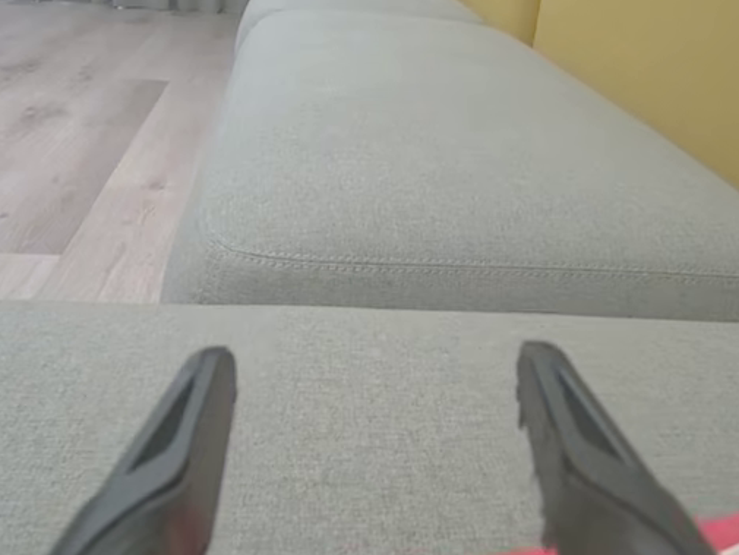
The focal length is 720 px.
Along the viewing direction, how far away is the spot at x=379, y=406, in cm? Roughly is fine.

31

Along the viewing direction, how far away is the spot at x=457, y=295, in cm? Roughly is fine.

54

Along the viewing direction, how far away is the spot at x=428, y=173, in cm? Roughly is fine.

63

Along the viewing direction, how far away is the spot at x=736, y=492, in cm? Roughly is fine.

27

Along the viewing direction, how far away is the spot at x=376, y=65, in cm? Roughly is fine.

94

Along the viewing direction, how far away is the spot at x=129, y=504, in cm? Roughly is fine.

7

